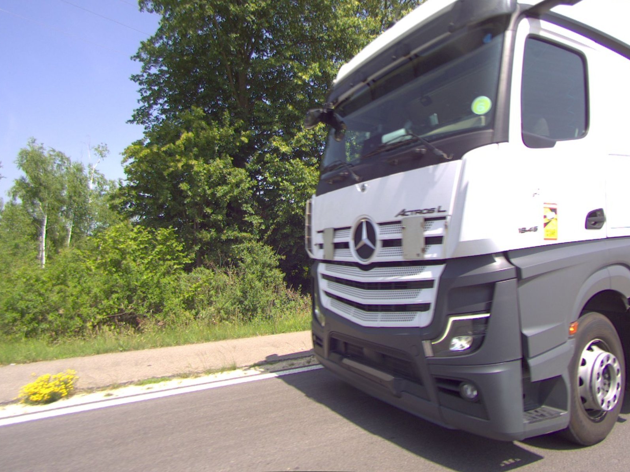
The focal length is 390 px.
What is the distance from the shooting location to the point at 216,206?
13394mm

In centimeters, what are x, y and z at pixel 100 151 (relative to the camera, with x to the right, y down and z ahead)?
(-1678, -637, 3018)

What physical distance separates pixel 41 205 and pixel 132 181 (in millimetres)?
20584

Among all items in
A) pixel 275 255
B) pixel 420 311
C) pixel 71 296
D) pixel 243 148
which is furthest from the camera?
pixel 243 148

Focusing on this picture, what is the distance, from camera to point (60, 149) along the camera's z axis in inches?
1123

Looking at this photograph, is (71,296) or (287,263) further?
(287,263)

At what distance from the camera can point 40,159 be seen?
25.8m

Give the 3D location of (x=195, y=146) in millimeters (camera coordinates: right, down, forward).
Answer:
(-3626, -2614, 11763)

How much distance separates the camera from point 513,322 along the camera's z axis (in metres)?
3.33

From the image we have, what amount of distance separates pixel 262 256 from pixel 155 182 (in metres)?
4.26

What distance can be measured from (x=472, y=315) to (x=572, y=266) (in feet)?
3.27

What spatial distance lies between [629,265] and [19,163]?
32550 millimetres

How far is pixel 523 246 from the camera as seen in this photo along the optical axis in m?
3.40

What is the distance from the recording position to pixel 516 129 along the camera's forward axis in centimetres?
543

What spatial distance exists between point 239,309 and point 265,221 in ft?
10.7

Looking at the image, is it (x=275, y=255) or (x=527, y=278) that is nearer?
(x=527, y=278)

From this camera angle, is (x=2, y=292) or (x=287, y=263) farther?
(x=287, y=263)

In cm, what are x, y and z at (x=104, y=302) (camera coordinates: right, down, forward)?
(-452, 137, 825)

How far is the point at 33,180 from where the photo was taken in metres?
25.8

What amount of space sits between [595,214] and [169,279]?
8.74 metres

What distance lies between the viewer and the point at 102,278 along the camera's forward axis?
27.6 feet

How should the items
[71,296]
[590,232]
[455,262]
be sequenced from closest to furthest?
1. [590,232]
2. [455,262]
3. [71,296]

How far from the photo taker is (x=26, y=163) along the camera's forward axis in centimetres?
2568
